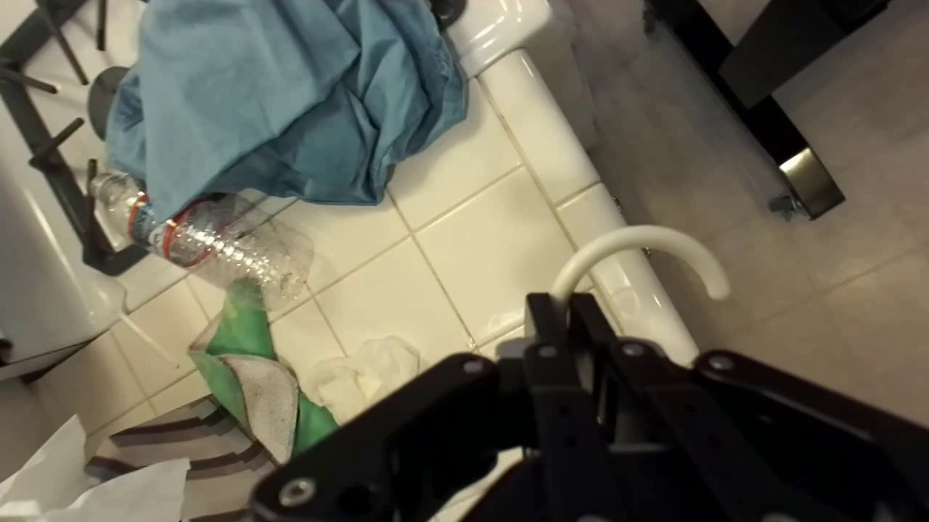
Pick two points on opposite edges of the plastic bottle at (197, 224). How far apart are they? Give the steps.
True span ~ 19.5 cm
Opposite edges: (101, 174), (305, 281)
Span in the image = sqrt((305 - 101)**2 + (281 - 174)**2) = 230 px
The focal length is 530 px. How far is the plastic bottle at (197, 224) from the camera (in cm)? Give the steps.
Distance = focal length * true span / span in the image = 530 * 19.5 / 230 = 44.9 cm
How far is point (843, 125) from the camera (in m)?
1.169
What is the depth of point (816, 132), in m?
1.184
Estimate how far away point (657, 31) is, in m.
1.265
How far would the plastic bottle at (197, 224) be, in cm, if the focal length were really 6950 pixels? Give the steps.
Distance = focal length * true span / span in the image = 6950 * 19.5 / 230 = 589.2 cm
